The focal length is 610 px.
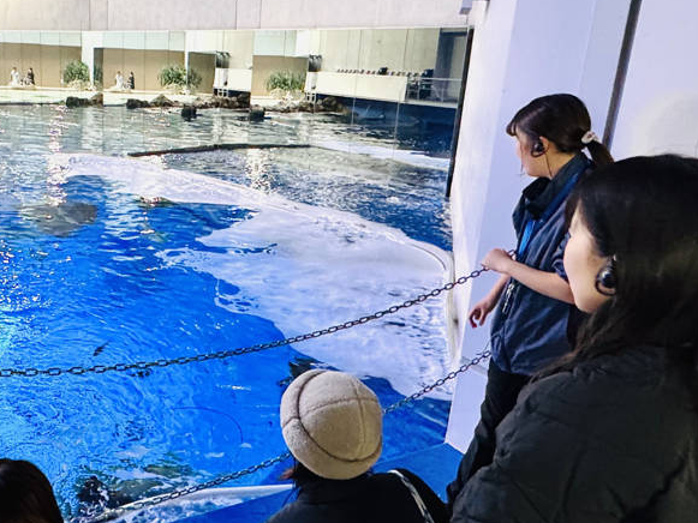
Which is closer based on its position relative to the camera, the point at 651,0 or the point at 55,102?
the point at 651,0

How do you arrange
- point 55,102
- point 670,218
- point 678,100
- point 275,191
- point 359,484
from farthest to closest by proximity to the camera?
1. point 55,102
2. point 275,191
3. point 678,100
4. point 359,484
5. point 670,218

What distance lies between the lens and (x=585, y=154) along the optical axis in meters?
2.16

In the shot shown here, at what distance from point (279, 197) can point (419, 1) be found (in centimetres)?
413

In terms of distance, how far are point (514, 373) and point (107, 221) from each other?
7.17 m

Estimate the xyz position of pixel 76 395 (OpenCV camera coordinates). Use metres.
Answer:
(-1.98, 0.97, 4.22)

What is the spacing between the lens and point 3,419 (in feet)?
12.6

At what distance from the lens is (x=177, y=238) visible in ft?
25.2

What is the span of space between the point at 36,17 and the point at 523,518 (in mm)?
20563

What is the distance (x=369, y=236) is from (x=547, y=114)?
20.0 feet

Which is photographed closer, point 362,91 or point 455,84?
point 455,84

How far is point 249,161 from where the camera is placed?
12872 millimetres

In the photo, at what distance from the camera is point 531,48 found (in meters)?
2.98

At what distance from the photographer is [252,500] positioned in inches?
114

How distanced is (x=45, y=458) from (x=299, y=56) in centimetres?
1208

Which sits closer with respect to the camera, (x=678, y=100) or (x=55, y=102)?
(x=678, y=100)

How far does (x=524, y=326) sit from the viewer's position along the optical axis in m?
2.12

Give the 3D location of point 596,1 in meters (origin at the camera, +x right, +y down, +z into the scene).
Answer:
(1.02, -1.11, 2.75)

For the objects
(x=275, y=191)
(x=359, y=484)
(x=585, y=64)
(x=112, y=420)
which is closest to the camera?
(x=359, y=484)

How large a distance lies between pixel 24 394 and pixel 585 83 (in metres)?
4.00

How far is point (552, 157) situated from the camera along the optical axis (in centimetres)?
204

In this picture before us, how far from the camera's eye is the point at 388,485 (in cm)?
120

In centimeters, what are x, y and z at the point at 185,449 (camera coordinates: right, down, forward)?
(-104, 118, 380)
